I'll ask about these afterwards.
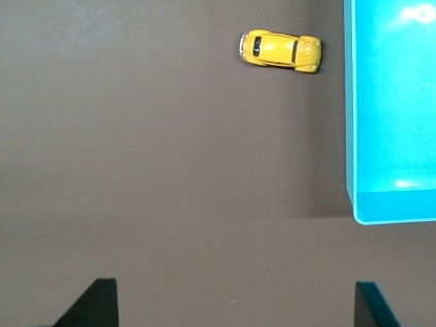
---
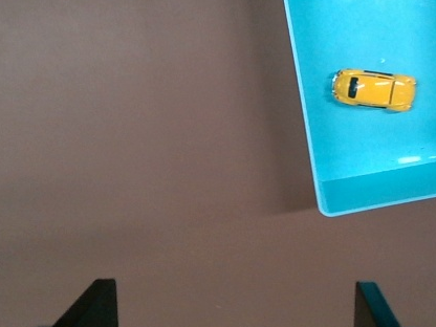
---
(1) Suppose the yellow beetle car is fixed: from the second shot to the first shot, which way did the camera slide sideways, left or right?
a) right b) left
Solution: a)
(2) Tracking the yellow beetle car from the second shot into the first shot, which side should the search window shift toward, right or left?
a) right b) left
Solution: b)
